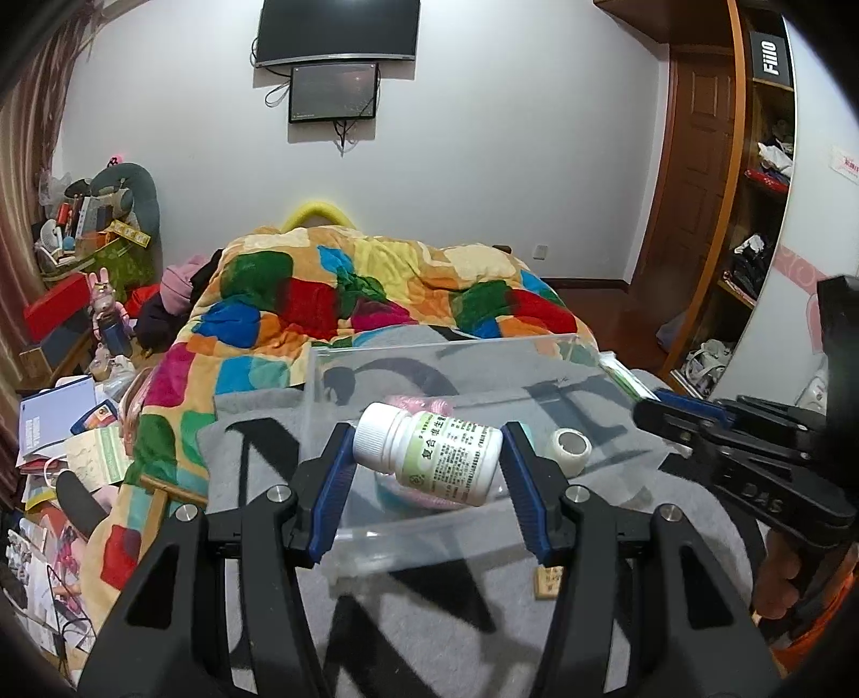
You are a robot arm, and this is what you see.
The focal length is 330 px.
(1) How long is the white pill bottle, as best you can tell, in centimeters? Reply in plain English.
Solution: 5.2 cm.
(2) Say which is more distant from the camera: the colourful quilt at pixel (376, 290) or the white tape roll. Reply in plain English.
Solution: It would be the colourful quilt.
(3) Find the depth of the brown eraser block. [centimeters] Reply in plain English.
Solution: 16.0 cm from the camera.
